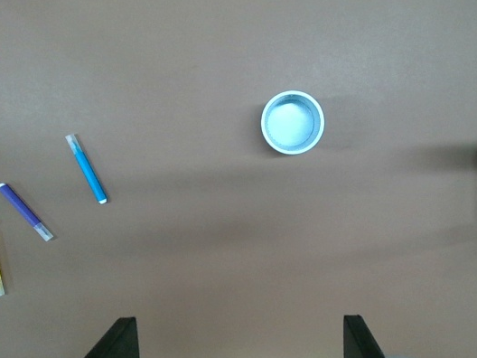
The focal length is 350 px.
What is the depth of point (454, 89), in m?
0.570
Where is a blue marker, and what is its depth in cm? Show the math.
Location: (79, 156)
Opposite edges: (70, 135), (103, 203)
Span in pixels = √((103 − 70)² + (203 − 135)²) = 76 px
Actual span ≈ 13.2 cm
Depth = focal length × actual span / span in pixels = 350 × 13.2 / 76 = 60.8 cm
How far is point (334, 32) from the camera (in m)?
0.559
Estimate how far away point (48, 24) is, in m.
0.575
